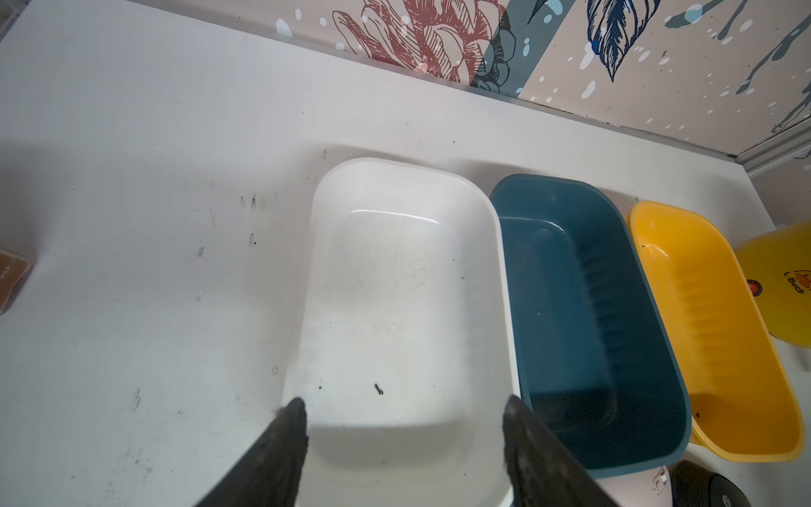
Operator: what sideways move puts the gripper in line with the white box at [395, 285]?
Robot: Left 8 mm.
